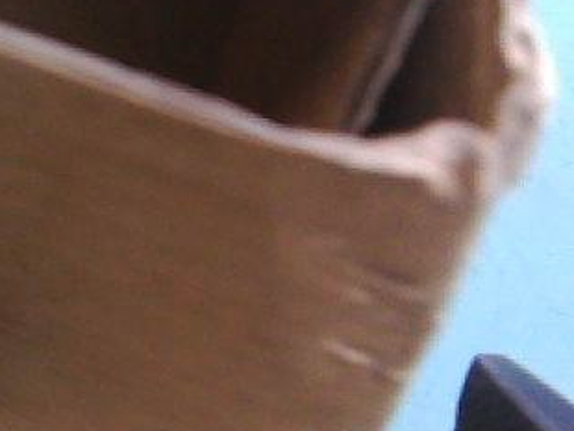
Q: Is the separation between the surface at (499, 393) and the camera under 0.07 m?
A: no
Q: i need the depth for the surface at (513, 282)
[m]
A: 0.258 m
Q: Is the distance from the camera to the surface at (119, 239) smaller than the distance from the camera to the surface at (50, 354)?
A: yes
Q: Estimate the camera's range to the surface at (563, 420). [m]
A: 0.105 m
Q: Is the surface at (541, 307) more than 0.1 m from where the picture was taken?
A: yes
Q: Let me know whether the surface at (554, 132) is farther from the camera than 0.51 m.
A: no
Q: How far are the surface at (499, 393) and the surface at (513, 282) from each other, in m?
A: 0.151 m
